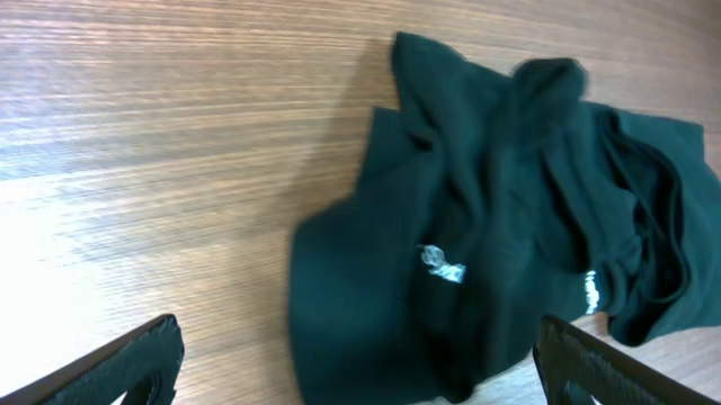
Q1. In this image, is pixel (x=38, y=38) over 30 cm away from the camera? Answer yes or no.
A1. no

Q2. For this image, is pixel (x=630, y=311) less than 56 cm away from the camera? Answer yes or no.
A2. yes

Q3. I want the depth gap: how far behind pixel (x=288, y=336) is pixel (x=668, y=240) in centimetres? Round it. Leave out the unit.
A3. 9

